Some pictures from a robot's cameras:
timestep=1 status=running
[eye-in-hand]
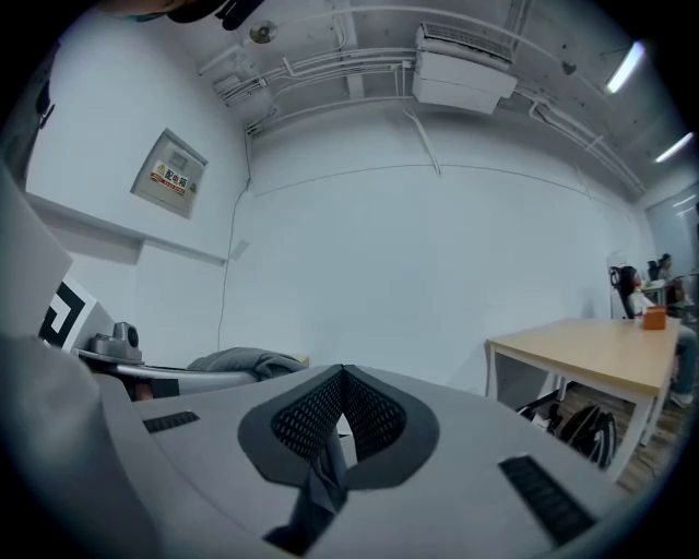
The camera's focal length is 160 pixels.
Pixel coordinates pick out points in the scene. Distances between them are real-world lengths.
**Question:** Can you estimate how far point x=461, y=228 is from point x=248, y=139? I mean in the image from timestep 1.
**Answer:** ~2048 mm

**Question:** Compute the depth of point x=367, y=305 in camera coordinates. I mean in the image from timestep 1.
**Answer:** ~978 mm

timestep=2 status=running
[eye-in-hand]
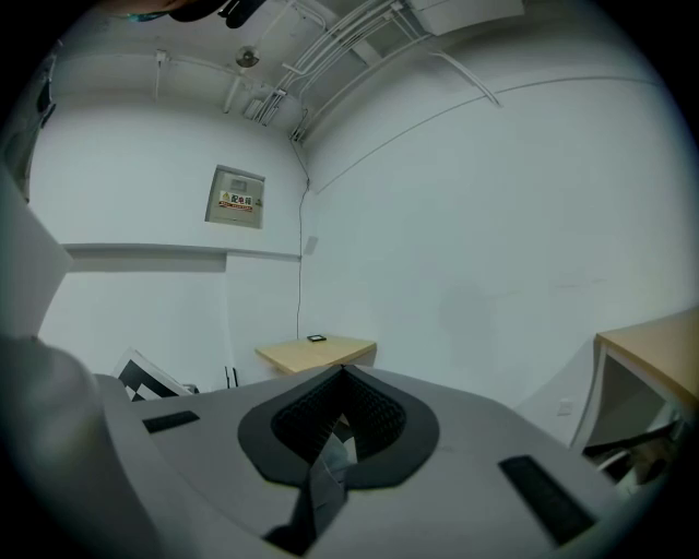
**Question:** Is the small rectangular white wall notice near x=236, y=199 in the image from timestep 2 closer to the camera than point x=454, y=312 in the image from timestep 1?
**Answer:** no

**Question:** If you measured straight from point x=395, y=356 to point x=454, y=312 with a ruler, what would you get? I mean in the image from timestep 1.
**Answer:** ~446 mm

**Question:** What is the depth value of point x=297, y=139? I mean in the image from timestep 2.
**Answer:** ~1443 mm

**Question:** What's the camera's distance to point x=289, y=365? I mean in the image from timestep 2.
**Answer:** ~669 mm

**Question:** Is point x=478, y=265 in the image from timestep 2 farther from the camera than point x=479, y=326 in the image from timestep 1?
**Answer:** no

